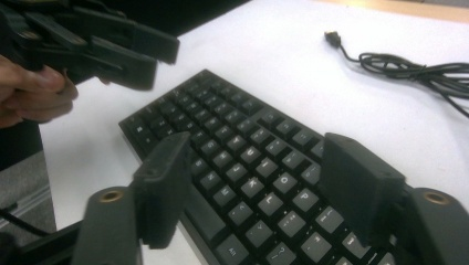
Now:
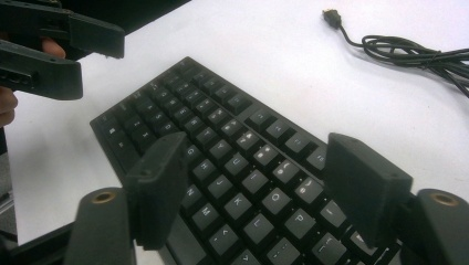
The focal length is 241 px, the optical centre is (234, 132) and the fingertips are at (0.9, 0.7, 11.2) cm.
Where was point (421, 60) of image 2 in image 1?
[410, 73]
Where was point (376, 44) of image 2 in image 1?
[371, 60]
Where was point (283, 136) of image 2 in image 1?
[291, 132]
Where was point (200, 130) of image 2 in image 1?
[218, 128]
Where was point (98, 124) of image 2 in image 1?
[127, 124]
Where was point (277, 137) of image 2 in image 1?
[285, 133]
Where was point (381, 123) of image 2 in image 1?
[375, 124]
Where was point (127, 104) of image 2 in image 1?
[152, 107]
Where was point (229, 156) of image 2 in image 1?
[244, 148]
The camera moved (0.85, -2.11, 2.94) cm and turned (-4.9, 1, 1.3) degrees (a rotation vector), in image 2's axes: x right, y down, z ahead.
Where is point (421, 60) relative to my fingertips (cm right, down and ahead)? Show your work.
In image 1: (410, 73)
Lens distortion: small
With the camera's turn undone = (410, 73) rotated by (4.9, -1, -1.3) degrees = (406, 47)
Shift in x = 406 - 421 = -15 px
Pixels from centre = 406 - 234 = 172 px
Depth = (focal length · move right - pixels from centre · move ahead) / shift = (241 · 0.85 - 172 · 2.94) / (-15) = (204.85 - 505.68) / (-15) = -300.83 / (-15) = 20.1 cm
Right of the camera ≈ 15.8 cm
Down from the camera ≈ -6.1 cm
From the fingertips = (right, down, depth) - fingertips = (15.8, -6.1, 20.1) - (0.9, 0.7, 11.2) = (14.9, -6.8, 8.9) cm
Between the fingers? no
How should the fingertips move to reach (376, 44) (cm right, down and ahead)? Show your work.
In image 1: (371, 60)
Lens distortion: small
With the camera's turn undone = (371, 60) rotated by (4.9, -1, -1.3) degrees = (368, 35)
Shift in y = 35 - 44 = -9 px, too small to triangulate
Depth ≈ 23.5 cm
Right of the camera ≈ 14.0 cm
Down from the camera ≈ -8.7 cm
From the fingertips = (right, down, depth) - fingertips = (14.0, -8.7, 23.5) - (0.9, 0.7, 11.2) = (13.1, -9.4, 12.3) cm
Between the fingers? no
